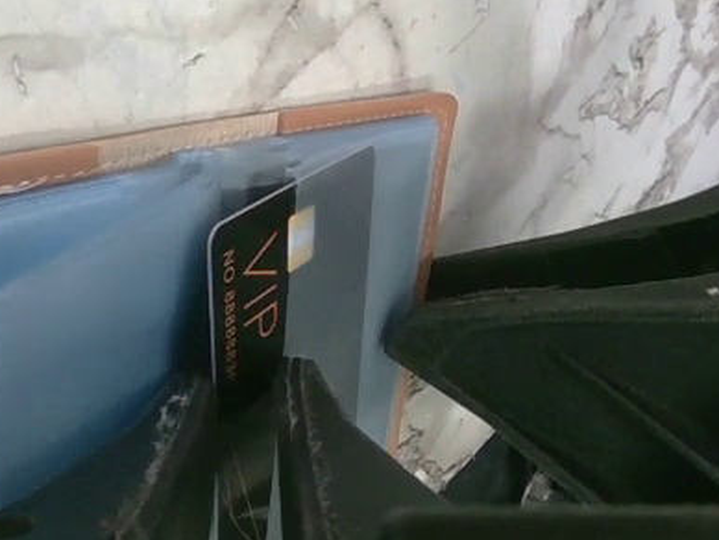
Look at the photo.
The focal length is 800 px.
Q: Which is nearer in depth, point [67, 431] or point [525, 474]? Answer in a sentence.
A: Of point [67, 431] and point [525, 474], the shallower in depth is point [67, 431].
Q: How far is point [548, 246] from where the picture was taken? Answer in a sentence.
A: Along the camera's viewing axis, point [548, 246] is 20.2 cm out.
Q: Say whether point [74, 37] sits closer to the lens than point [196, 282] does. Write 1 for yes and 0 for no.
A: 1
